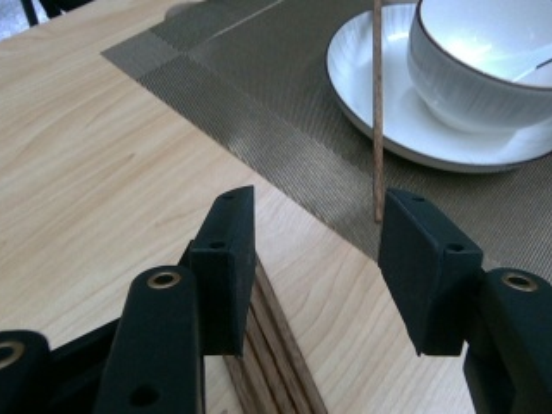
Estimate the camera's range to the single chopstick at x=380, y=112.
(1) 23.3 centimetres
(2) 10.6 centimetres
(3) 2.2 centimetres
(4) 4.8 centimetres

1

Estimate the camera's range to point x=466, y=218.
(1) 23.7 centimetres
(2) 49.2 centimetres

1

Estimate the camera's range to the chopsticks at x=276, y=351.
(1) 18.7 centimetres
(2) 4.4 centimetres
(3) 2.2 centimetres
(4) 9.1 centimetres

1

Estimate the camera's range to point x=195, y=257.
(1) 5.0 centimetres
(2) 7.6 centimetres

2

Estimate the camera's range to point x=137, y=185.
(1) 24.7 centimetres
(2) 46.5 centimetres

1

